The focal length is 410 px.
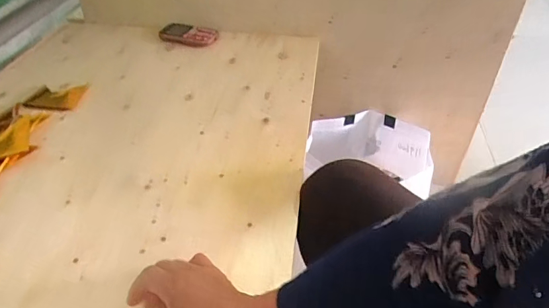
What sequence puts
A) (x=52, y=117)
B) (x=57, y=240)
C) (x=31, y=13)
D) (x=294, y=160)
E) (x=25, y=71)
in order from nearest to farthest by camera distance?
(x=57, y=240), (x=294, y=160), (x=52, y=117), (x=25, y=71), (x=31, y=13)

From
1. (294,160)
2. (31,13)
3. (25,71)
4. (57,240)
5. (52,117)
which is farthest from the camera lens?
(31,13)

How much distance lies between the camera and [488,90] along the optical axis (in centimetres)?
101.5

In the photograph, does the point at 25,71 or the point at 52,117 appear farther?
the point at 25,71

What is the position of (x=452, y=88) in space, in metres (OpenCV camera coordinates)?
(0.444, -0.162, 1.014)

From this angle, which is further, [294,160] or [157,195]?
[294,160]

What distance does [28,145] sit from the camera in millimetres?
615

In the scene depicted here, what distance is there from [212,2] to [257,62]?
0.874ft

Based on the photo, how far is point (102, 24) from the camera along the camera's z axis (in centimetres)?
106.2

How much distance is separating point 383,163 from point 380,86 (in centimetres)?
21.0

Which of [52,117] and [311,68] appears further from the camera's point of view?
[311,68]

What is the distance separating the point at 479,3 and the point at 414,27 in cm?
14.4

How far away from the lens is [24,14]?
99.0 cm

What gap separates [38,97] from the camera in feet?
2.446

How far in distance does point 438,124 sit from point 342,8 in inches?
15.83

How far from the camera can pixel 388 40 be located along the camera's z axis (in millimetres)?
954

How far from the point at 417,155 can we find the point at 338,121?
0.711 feet

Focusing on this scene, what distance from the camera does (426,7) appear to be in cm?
89.5

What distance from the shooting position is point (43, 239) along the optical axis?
20.50 inches

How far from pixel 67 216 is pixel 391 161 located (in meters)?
0.805

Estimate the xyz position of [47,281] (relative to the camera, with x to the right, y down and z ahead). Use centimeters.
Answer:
(-26.2, 14.8, 47.0)

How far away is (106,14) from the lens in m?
1.045

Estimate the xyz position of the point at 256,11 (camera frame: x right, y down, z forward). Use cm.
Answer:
(-4.3, -35.3, 100.7)
